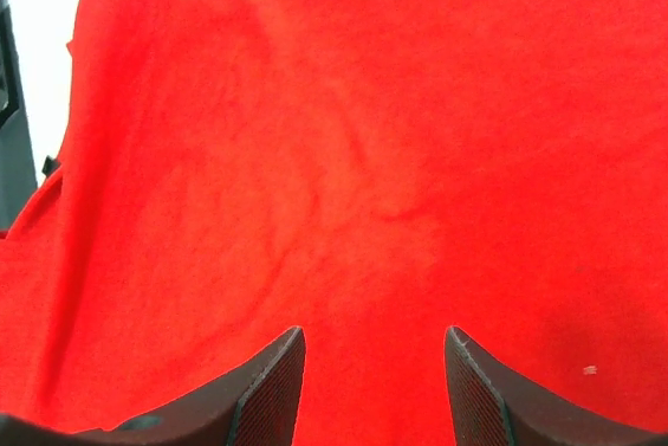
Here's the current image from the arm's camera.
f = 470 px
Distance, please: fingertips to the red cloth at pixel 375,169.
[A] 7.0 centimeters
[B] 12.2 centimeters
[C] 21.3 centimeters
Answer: B
